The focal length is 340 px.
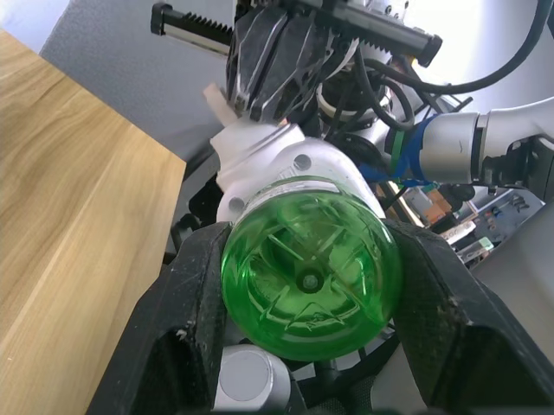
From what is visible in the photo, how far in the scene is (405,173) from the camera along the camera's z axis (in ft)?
0.99

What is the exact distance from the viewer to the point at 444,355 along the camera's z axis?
0.06 m

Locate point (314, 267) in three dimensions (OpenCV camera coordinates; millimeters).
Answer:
(9, 14, 81)

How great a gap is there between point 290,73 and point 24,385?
0.916 ft

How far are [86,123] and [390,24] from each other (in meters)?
0.46

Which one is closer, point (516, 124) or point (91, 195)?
point (516, 124)

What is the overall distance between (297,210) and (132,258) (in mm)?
337

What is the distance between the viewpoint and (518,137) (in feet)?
0.80

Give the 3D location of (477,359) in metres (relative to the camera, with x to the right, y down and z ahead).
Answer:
(0.036, 0.027, 0.061)

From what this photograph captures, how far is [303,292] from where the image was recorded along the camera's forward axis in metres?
0.08

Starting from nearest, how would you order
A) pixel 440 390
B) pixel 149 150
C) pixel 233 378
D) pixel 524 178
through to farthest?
pixel 440 390
pixel 524 178
pixel 233 378
pixel 149 150

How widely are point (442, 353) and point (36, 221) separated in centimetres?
36.2

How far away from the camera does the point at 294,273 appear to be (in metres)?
0.08

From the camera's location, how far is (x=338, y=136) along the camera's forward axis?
0.913ft

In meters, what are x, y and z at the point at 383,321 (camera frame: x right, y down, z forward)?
(0.025, 0.027, 0.081)

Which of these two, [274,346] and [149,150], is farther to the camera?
[149,150]

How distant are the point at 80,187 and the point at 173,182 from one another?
0.491ft

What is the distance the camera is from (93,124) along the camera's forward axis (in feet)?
1.56

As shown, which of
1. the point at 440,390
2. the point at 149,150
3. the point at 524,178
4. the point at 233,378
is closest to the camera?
the point at 440,390

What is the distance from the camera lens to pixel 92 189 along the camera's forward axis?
39.8cm

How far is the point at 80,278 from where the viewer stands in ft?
1.04

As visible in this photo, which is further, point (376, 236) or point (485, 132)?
point (485, 132)
